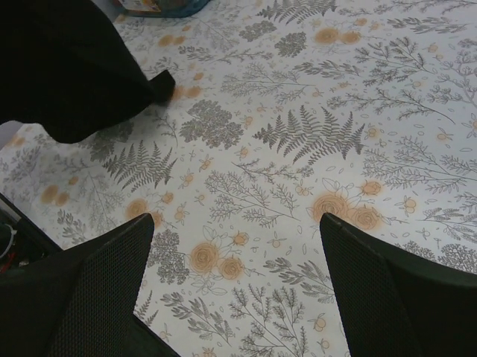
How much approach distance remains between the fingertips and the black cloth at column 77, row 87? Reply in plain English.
12.4 in forward.

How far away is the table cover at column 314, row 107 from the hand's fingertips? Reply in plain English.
I'd put it at 13.1 in.

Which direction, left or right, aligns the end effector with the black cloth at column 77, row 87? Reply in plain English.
Easy: left.

